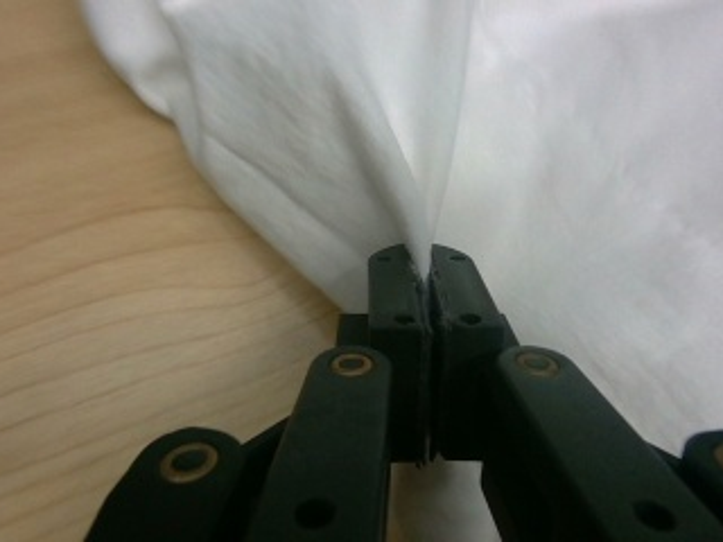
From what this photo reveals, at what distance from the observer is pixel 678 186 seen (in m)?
0.14

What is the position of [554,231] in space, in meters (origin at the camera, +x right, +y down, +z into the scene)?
(0.051, -0.010, 0.127)

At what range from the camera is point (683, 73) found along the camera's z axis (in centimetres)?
16.3

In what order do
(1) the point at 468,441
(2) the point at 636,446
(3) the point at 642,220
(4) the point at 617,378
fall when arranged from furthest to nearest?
(3) the point at 642,220 → (4) the point at 617,378 → (1) the point at 468,441 → (2) the point at 636,446

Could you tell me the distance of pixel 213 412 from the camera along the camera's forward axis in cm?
12.3

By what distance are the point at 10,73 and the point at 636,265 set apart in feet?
0.67

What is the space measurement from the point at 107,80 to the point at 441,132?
0.12m

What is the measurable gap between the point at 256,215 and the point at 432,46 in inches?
2.97

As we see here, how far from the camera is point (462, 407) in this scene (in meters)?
0.08

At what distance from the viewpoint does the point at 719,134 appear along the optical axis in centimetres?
15.1

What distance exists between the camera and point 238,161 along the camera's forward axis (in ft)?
0.43

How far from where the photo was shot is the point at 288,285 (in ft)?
0.44

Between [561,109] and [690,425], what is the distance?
96 millimetres

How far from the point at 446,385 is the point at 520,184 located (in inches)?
2.94

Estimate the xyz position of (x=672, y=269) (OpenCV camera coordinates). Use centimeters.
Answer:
(7.9, 0.0, 12.2)

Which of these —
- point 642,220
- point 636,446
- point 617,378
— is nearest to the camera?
point 636,446

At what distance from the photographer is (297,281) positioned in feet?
0.43

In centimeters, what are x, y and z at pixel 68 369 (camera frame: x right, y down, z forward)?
(-7.5, 2.5, 12.7)

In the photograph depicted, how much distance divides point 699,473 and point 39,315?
0.15 m

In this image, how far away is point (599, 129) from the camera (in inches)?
5.80

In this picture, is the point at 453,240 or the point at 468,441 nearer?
the point at 468,441

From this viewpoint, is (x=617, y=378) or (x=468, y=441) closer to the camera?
(x=468, y=441)

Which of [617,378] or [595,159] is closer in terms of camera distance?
[617,378]
